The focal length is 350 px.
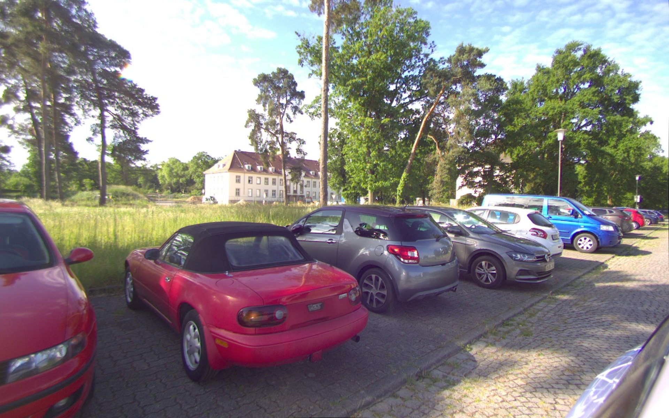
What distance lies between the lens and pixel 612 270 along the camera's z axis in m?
8.70

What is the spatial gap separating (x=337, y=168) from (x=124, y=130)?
4023 cm

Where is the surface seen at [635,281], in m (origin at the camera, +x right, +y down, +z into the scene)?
(6.25, 1.52, 7.08)

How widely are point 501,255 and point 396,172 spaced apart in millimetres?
38883

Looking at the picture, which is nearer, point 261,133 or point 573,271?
point 573,271

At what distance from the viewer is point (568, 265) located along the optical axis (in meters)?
9.13

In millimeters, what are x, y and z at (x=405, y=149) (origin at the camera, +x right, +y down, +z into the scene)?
(9537, -6764, 43599)

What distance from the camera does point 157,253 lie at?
389cm

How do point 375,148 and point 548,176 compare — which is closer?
point 375,148

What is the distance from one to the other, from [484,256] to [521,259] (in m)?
0.64

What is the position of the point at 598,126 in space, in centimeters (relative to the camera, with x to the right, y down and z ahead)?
(4481, -1270, 5782)

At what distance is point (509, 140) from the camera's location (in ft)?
171

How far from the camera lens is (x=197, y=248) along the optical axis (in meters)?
3.41

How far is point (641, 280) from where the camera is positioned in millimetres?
7162

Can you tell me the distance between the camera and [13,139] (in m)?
40.3

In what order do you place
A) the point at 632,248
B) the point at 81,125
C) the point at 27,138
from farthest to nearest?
the point at 27,138 → the point at 81,125 → the point at 632,248

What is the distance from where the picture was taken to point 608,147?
166 ft

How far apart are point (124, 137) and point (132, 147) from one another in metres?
1.53

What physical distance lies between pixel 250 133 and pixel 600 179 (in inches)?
2083

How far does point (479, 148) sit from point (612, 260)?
40.4m

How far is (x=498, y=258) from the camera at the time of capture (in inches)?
254

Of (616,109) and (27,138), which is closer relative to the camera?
(27,138)

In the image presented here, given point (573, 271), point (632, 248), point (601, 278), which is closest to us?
point (601, 278)
